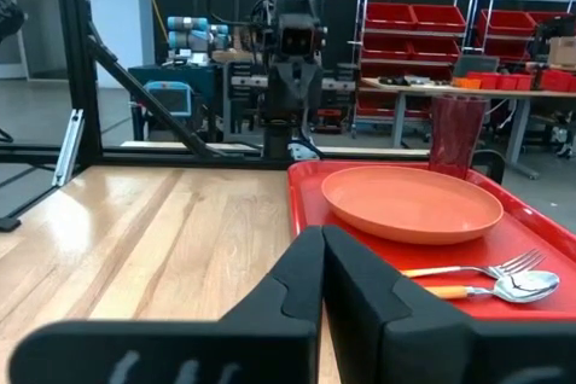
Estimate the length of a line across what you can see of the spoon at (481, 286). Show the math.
Physical size: about 11.7 cm
Opposite edges: (431, 286), (557, 286)
Size in the image = 557 - 431 = 126 px
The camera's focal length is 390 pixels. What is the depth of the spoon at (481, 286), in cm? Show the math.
Distance = focal length * physical size / size in the image = 390 * 11.7 / 126 = 36.2 cm
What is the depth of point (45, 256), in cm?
42.7
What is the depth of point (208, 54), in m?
2.705
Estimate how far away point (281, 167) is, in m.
0.737
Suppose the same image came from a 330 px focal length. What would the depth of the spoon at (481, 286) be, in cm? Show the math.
Distance = focal length * physical size / size in the image = 330 * 11.7 / 126 = 30.6 cm
